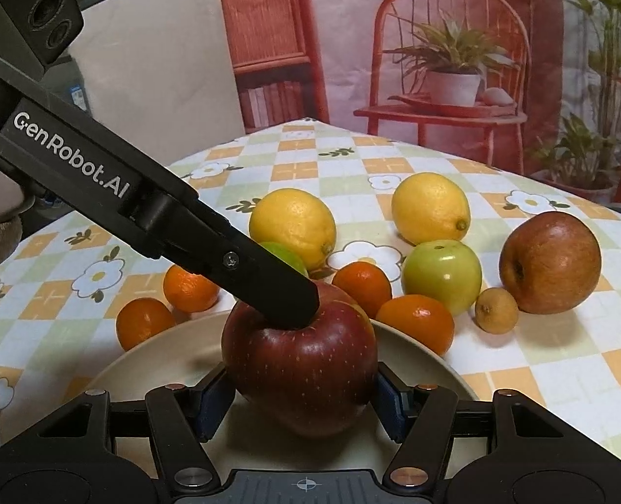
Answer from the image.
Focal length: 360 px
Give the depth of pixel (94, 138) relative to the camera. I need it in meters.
0.068
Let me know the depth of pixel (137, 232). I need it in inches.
3.1
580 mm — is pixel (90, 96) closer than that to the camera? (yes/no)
No.
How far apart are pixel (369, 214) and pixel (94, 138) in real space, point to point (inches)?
11.0
